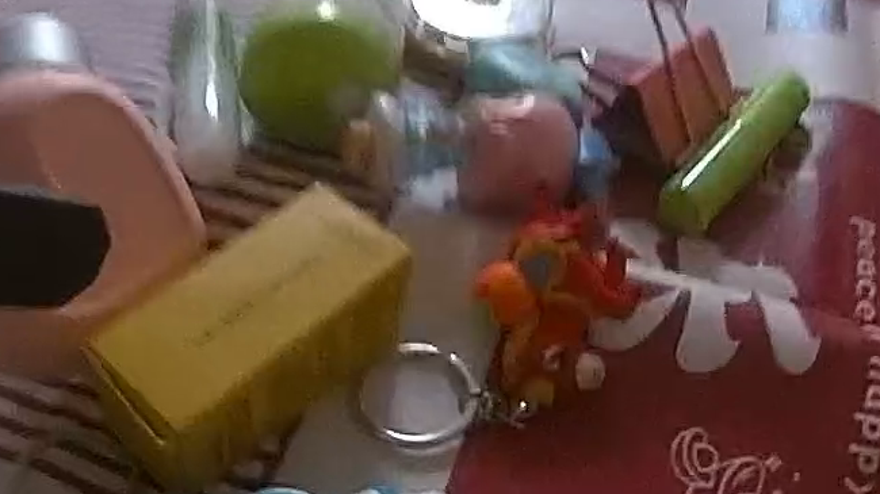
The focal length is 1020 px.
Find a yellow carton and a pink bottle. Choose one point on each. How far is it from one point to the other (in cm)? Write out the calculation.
Yellow carton: at (282, 314), depth ≈ 21.7 cm
Pink bottle: at (48, 125), depth ≈ 22.2 cm
Offset in the image plane ≈ 6.9 cm
Depth offset = 22.2 - 21.7 = 0.5 cm
Straight-line distance = sqrt(offset in the image plane^2 + depth offset^2) = sqrt(6.9^2 + 0.5^2) = 6.9 cm
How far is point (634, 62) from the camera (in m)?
0.342
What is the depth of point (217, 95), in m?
0.279
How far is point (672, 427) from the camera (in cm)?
23.6
